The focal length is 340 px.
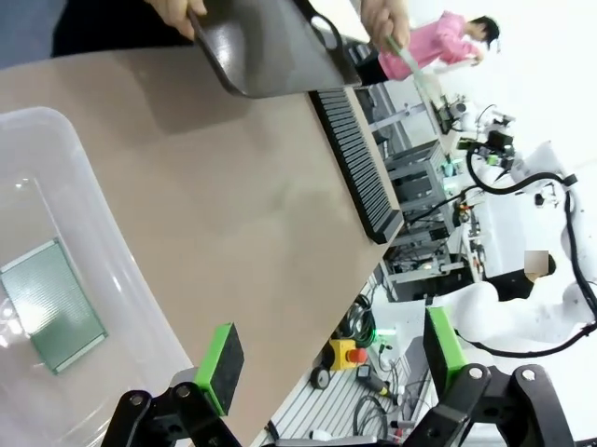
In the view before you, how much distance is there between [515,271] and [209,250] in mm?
2917

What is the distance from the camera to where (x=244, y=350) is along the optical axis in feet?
1.54

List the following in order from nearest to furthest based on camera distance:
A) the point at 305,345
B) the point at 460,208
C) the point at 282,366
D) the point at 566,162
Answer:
the point at 282,366
the point at 305,345
the point at 566,162
the point at 460,208

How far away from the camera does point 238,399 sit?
436 mm

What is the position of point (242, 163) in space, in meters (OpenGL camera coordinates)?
(-0.096, 0.110, -0.557)

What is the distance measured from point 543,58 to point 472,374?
4.71m

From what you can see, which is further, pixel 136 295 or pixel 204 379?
pixel 136 295

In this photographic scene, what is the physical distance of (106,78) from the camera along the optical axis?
0.38m

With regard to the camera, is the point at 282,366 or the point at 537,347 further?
the point at 537,347

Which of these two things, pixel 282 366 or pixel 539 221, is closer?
pixel 282 366

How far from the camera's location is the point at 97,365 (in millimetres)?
299

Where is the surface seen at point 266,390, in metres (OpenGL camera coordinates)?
(-0.051, -0.251, -0.481)

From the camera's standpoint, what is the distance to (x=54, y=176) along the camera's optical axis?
27.7cm

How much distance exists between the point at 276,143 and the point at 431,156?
2.20 m

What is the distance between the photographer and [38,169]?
28.4 cm

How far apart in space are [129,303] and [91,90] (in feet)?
0.92

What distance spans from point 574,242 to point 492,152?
0.33 m

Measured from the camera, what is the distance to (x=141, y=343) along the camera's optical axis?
0.32m

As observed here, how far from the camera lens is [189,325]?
40.9cm

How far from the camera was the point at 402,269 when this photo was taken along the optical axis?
121.48 inches

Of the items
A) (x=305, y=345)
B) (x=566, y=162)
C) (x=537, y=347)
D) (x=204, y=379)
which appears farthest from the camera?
(x=537, y=347)

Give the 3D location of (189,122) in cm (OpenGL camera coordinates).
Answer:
(-16.8, 16.3, -48.4)

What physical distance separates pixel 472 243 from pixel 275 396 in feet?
8.63
